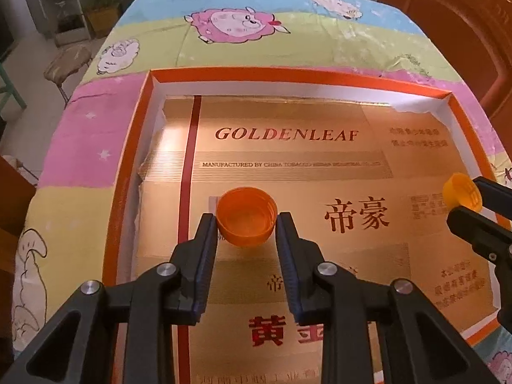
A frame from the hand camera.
quick one: in the image, would the shallow orange-rimmed box at 218,80 go down or up to get to the orange bottle cap at 246,212?
down

what move in the camera's directions, left/right, up/down and forward/back, gets the shallow orange-rimmed box at 218,80 to where the cartoon-print cloth at 234,23 is? Roughly is fine.
6 millimeters right, 108 millimeters up, 99 millimeters forward

So to get the orange bottle cap at 246,212 to the shallow orange-rimmed box at 218,80, are we moving it closer to the camera or farther from the camera?
farther

Is the orange bottle cap at 246,212 more than 10 millimeters in width?
yes

